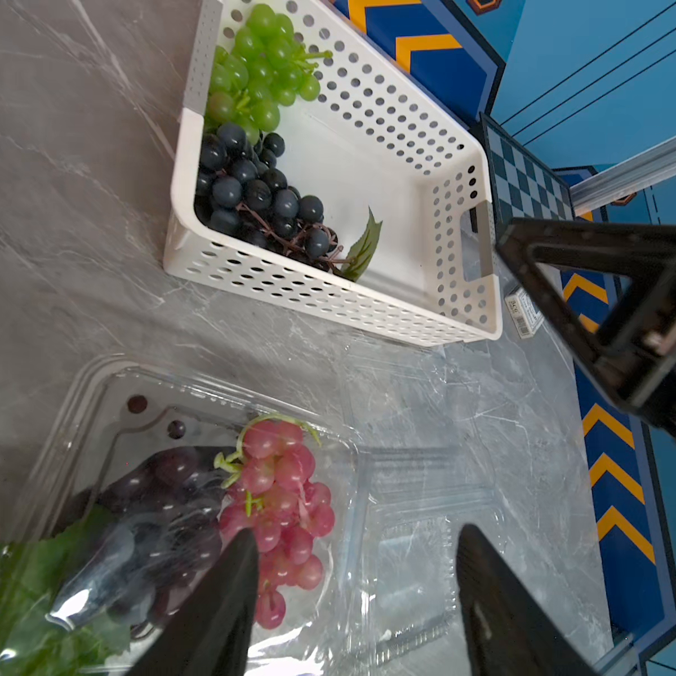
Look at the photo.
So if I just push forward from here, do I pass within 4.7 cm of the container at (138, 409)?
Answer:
nope
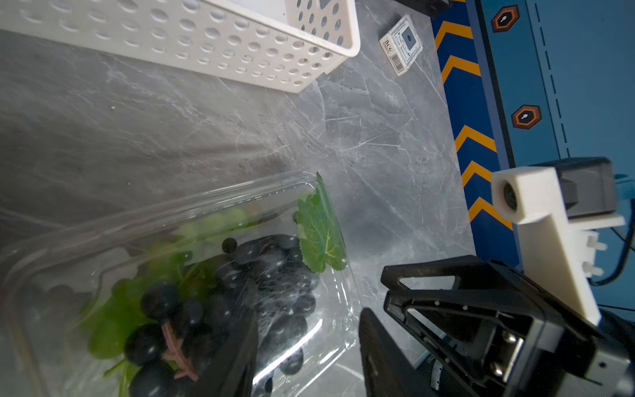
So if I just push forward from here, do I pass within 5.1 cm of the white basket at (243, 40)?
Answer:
nope
